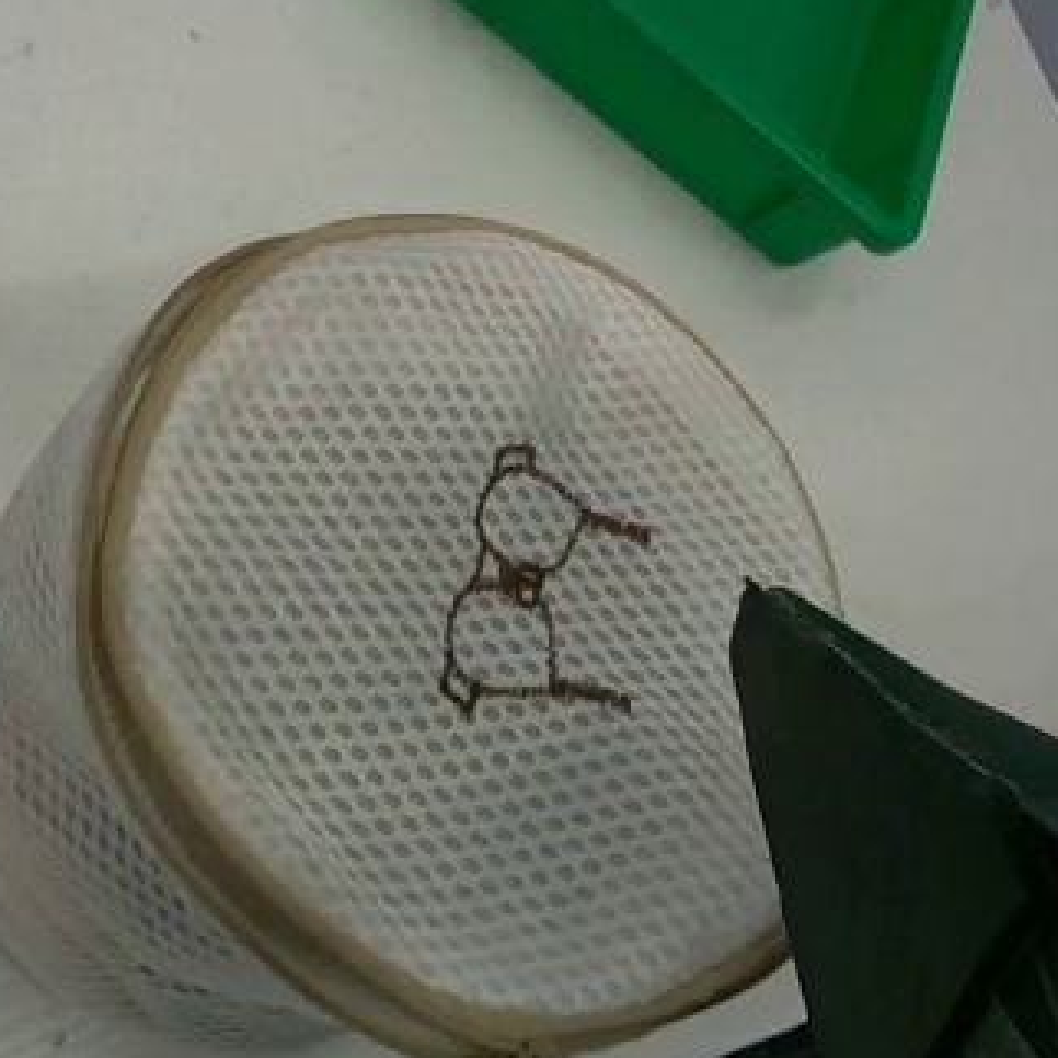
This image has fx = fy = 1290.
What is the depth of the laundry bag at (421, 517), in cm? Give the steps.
Actual size ≈ 15.9 cm
Edge pixels: (350, 1028), (463, 221)
Size in pixels = √((463 - 350)² + (1028 - 221)²) = 815 px
Depth = focal length × actual size / size in pixels = 1290 × 15.9 / 815 = 25.2 cm
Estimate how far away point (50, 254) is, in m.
0.386
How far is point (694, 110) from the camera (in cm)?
49.7
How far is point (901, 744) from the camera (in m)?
0.100
